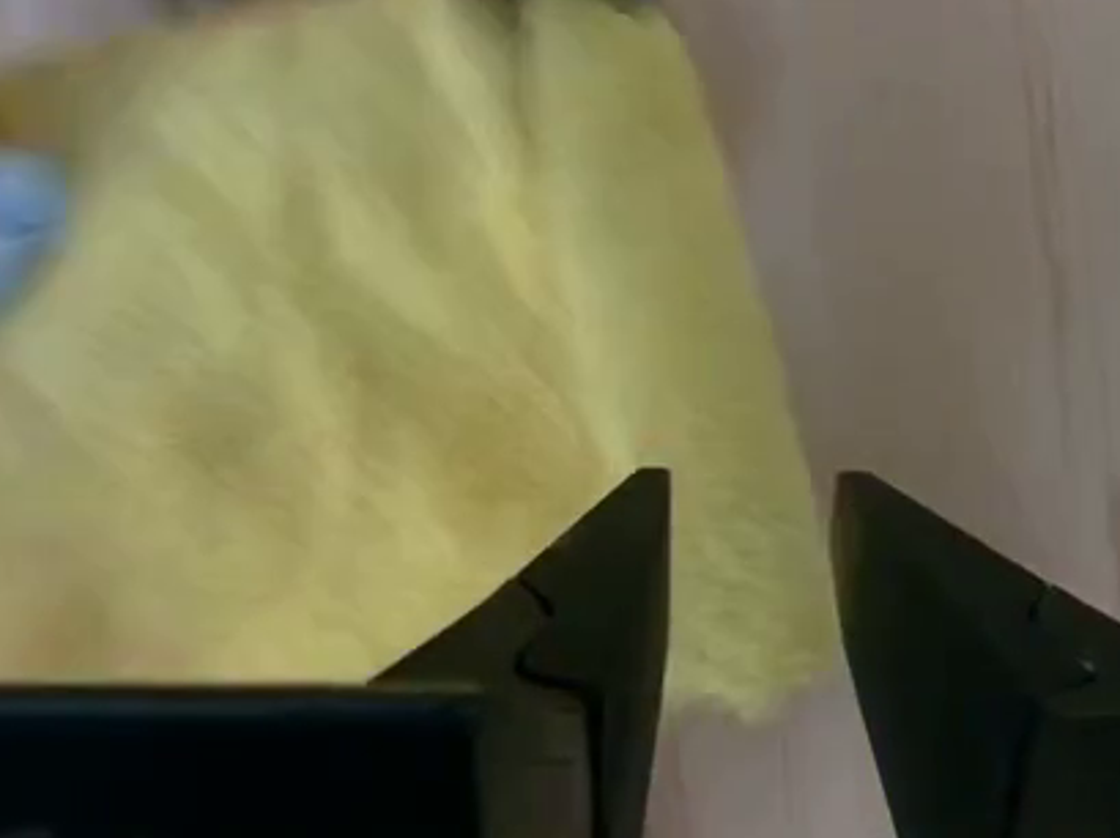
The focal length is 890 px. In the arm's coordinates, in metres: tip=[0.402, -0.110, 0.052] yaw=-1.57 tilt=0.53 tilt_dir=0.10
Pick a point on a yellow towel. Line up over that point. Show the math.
Yellow towel: pixel (390, 313)
Going straight down, the gripper lands at: (762, 518)
Gap right in the picture ≈ -0.069 m
Gap up in the picture ≈ 0.038 m
Picture right, in the arm's axes = (cos(yaw), sin(yaw)) = (cos(-1.57), sin(-1.57)) = (0.001, -1.000)
Picture up, in the arm's axes = (-sin(yaw), cos(yaw)) = (1.000, 0.001)
Move = gap right × picture right + gap up × picture up = -0.069 × (0.001, -1.000) + 0.038 × (1.000, 0.001) = (0.038, 0.069) m
New position = tip + move = (0.402, -0.110) + (0.038, 0.069) = (0.440, -0.041) m
Length of the move = √(0.038² + 0.069²) = 0.079 m
Lined up already (within 0.02 m)? 0.079 ≥ 0.02, so no
